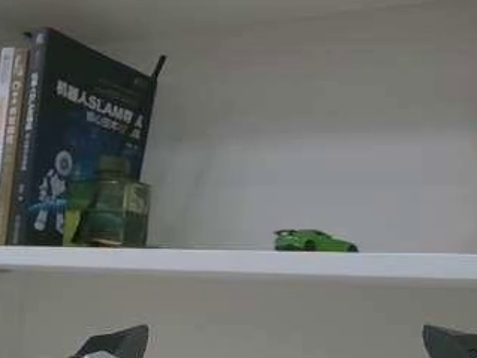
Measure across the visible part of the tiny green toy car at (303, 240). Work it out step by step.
Actual size: about 6.1 cm
Endpoints: (275, 240), (343, 240)
Apparent size = 343 - 275 = 68 px
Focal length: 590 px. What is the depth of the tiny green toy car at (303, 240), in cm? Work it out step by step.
Depth = focal length * actual size / apparent size = 590 * 6.1 / 68 = 52.9 cm
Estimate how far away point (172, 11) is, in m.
0.752
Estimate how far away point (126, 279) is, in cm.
78.4
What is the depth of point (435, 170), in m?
0.660
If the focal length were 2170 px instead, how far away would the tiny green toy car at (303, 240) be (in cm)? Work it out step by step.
Depth = focal length * actual size / apparent size = 2170 * 6.1 / 68 = 194.7 cm
